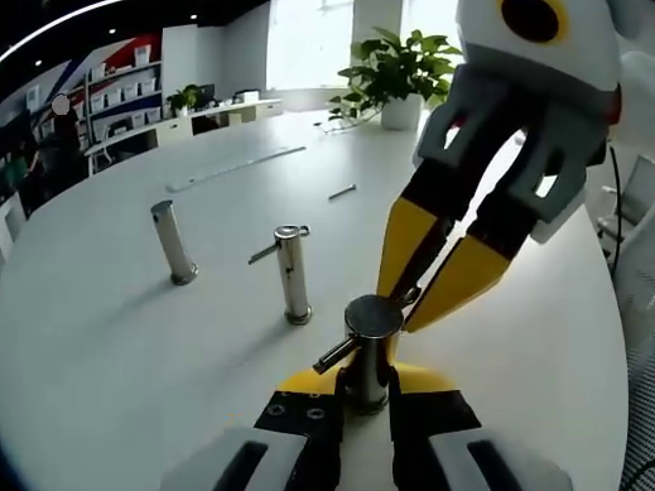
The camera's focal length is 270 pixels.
I'd like the distance from the camera to the spot at [438, 123].
about 4.2 in

Tell me the distance from the viewpoint to the spot at [318, 350].
about 5.8 in

Please tell me the depth of the spot at [412, 63] as seen from the camera.
about 25.7 in

